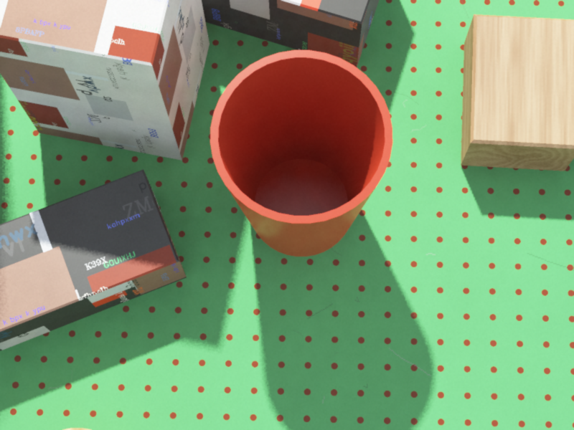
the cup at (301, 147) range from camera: 22 in
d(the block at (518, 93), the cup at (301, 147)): 4 in
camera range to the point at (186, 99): 22 in
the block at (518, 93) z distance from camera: 21 in
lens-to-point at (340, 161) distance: 22 in
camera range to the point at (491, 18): 22 in
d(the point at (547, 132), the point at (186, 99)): 6 in
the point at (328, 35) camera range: 22 in
